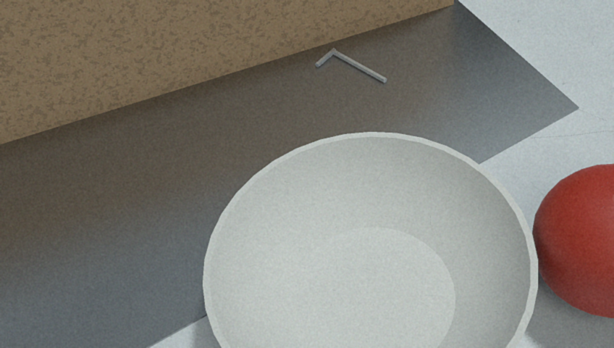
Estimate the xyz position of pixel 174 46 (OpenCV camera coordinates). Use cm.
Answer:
(-7.3, -7.1, 43.6)

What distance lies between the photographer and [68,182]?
16.87 inches

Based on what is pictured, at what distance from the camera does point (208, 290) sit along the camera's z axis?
334mm

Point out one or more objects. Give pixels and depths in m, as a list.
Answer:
- hex key [351, 62]: 0.454 m

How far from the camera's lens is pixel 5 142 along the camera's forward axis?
452 mm

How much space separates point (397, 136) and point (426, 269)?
0.06m

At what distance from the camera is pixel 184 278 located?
15.06 inches

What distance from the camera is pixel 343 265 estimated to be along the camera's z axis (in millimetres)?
371

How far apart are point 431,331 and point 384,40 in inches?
7.45

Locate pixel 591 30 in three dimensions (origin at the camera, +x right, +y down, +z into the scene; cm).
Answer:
(16.3, -8.2, 45.0)

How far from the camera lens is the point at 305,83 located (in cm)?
45.1

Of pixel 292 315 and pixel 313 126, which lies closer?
pixel 292 315

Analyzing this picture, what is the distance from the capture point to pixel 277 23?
0.45m

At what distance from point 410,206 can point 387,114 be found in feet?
0.23

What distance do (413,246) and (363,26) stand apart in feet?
0.51

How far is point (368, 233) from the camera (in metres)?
0.38

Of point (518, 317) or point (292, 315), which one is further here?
point (292, 315)

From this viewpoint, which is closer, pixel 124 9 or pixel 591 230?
pixel 591 230
